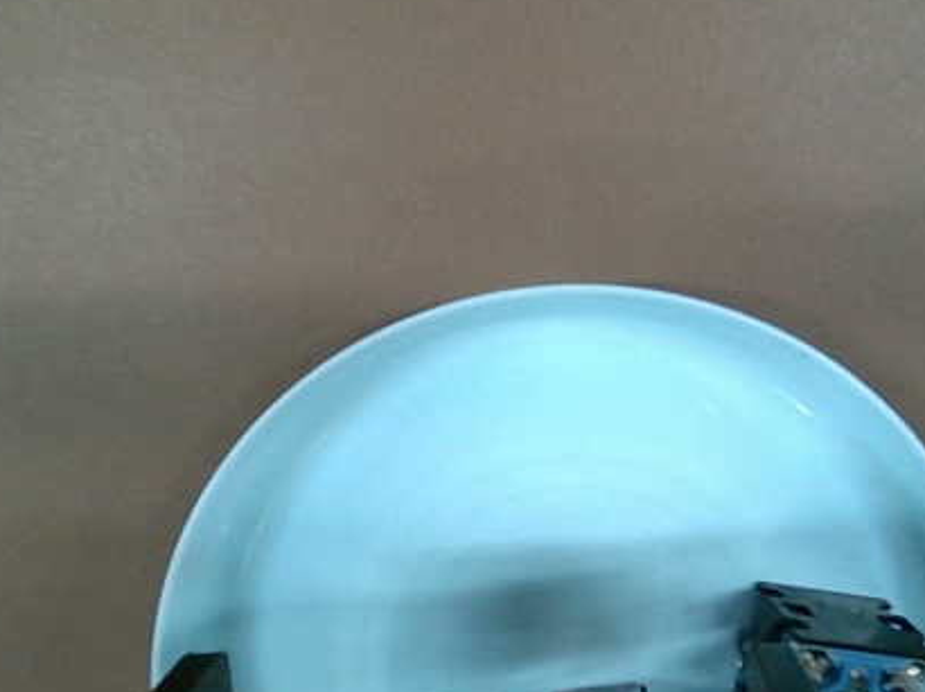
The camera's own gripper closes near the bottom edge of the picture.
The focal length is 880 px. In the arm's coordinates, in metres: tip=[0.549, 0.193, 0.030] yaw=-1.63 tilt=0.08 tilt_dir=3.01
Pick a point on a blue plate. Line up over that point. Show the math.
Blue plate: pixel (531, 494)
Where the gripper would land: (507, 574)
Gap right in the image ≈ 0.006 m
Gap up in the image ≈ 0.019 m
Image right, in the arm's axes = (cos(yaw), sin(yaw)) = (cos(-1.63), sin(-1.63)) = (-0.059, -0.998)
Image up, in the arm's axes = (-sin(yaw), cos(yaw)) = (0.998, -0.059)
Move = gap right × image right + gap up × image up = 0.006 × (-0.059, -0.998) + 0.019 × (0.998, -0.059) = (0.019, -0.007) m
Target = tip + move = (0.549, 0.193) + (0.019, -0.007) = (0.568, 0.186) m
Distance to move = √(0.019² + (-0.007)²) = 0.02025 m
Lined up already (within 0.02 m)? 0.02025 ≥ 0.02, so no
